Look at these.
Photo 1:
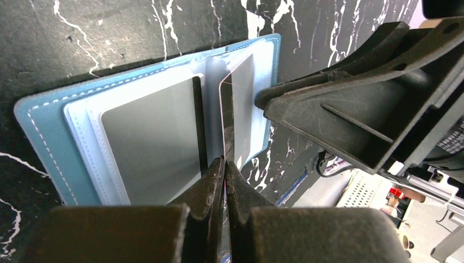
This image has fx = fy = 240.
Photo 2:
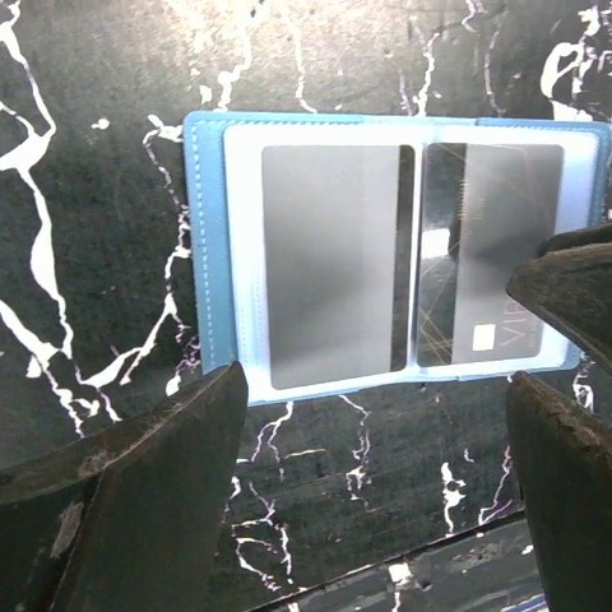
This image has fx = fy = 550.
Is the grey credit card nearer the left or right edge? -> right
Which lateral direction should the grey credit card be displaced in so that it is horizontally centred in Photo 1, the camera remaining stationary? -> right
